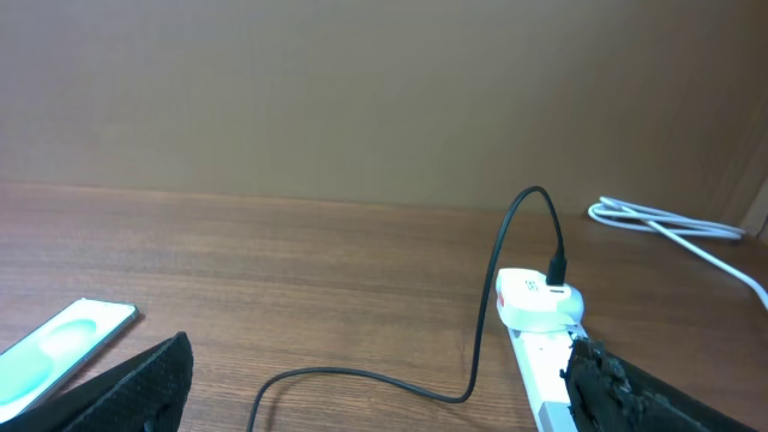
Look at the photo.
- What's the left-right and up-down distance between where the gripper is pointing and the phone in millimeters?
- left 274 mm and down 165 mm
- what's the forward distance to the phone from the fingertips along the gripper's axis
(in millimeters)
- 160 mm
